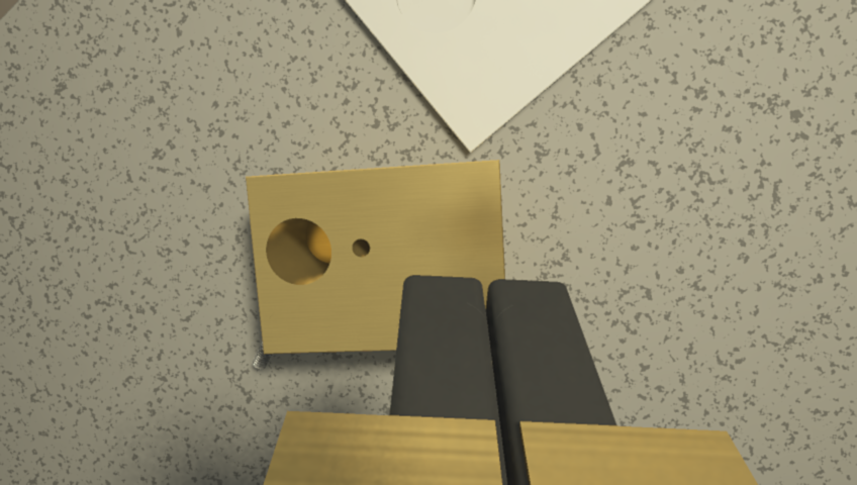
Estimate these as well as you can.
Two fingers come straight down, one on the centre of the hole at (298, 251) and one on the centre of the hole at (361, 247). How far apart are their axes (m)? 0.026m
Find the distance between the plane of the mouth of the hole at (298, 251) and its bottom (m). 0.051m
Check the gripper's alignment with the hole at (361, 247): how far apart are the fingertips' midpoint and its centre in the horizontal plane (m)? 0.050m
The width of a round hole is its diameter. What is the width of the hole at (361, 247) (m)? 0.008m
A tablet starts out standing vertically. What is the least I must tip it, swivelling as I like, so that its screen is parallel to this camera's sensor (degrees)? 80°
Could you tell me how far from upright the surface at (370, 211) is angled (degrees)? 90°
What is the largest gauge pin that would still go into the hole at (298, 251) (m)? 0.028m
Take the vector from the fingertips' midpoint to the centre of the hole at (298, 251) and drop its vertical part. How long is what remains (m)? 0.076m
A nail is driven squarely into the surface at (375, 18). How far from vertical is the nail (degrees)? 0°
